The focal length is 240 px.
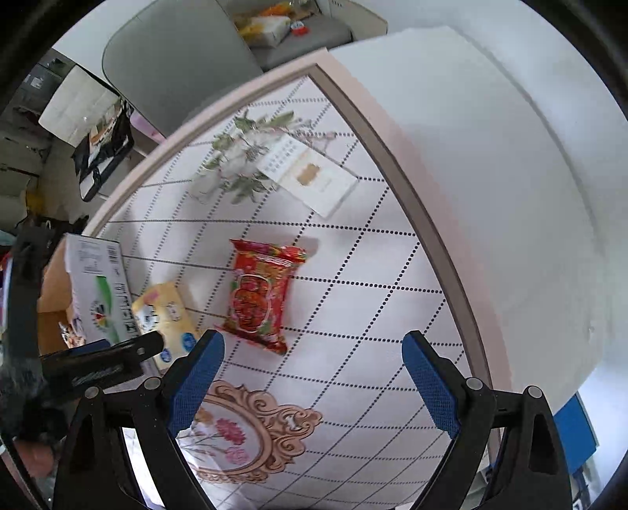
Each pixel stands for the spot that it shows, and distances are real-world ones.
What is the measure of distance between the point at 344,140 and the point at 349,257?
13.7 cm

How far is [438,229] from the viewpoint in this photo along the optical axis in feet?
0.759

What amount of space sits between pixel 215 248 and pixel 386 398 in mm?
267

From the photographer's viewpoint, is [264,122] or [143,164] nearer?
[264,122]

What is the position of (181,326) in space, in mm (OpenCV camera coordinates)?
(-153, 71, 249)

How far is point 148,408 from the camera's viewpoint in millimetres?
55

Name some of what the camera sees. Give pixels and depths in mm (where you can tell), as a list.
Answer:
- white wall [510,157]
- white flat packet [310,177]: 246 mm
- grey chair [173,59]
- table [353,267]: 247 mm

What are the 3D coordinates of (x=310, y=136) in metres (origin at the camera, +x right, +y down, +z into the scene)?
(-0.001, -0.154, 0.259)

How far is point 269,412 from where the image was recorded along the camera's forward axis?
258mm

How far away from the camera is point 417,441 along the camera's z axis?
0.227m

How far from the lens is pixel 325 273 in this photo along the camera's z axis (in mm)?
252

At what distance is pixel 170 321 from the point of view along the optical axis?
0.783 feet

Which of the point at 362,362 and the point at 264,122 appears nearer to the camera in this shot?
the point at 362,362

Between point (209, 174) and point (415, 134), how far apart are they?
263 millimetres

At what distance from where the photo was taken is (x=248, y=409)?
0.263m

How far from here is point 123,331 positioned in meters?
0.249

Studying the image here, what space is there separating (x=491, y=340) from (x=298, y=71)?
0.436 metres

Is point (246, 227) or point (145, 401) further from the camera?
point (246, 227)
